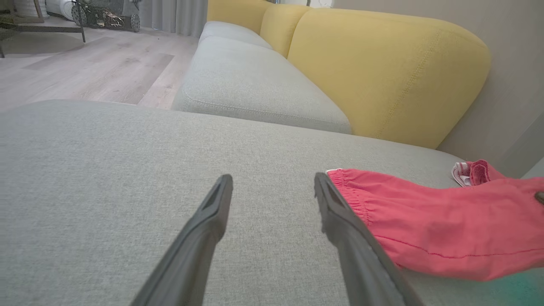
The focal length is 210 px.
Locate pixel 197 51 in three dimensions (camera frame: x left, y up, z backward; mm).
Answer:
(369, 550, -1015)

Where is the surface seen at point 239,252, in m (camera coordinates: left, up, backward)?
(0.029, -0.080, -0.185)

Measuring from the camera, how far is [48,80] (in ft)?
3.508

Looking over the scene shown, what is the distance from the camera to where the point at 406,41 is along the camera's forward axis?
58.5 centimetres

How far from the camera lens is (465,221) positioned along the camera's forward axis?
22.2cm

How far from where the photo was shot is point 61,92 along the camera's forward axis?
1018 millimetres

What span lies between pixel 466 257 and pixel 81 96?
149.9 centimetres

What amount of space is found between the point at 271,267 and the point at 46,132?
1.076 ft

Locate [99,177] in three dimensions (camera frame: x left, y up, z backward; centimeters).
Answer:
(18.2, -1.5, -21.4)

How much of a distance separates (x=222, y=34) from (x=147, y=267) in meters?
1.715

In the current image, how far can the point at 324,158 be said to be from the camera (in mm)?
346

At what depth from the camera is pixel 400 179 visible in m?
0.262

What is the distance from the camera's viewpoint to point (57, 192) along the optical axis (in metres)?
0.188

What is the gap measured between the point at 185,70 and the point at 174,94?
0.589m

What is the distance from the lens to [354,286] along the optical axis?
65 mm

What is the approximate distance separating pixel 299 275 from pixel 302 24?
1484mm

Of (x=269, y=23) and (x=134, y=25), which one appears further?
(x=134, y=25)

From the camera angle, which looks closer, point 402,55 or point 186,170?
point 186,170

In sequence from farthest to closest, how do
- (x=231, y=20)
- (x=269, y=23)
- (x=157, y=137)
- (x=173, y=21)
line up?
1. (x=173, y=21)
2. (x=231, y=20)
3. (x=269, y=23)
4. (x=157, y=137)

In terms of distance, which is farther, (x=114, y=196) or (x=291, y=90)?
(x=291, y=90)

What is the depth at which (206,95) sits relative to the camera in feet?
1.811

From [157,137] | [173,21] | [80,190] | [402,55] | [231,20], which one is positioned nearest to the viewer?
[80,190]

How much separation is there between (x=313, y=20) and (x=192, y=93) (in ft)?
3.211
